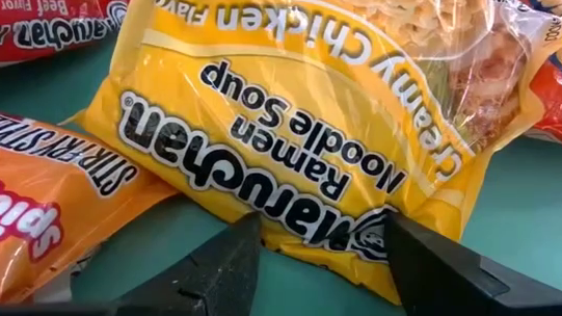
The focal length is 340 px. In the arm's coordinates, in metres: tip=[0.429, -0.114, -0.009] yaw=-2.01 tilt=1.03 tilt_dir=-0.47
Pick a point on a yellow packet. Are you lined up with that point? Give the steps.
Yellow packet: at (314, 105)
Going straight down, the gripper lands at: (333, 235)
Gap right in the picture ≈ -0.008 m
Gap up in the picture ≈ 0.025 m
Picture right, in the arm's axes = (cos(yaw), sin(yaw)) = (cos(-2.01), sin(-2.01)) = (-0.425, -0.905)
Picture up, in the arm's axes = (-sin(yaw), cos(yaw)) = (0.905, -0.425)
Move = gap right × picture right + gap up × picture up = -0.008 × (-0.425, -0.905) + 0.025 × (0.905, -0.425) = (0.026, -0.003) m
New position = tip + move = (0.429, -0.114) + (0.026, -0.003) = (0.455, -0.117) m
Distance to move = √(0.026² + (-0.003)²) = 0.026 m
Lined up (within 0.02 m)? 0.026 ≥ 0.02, so no
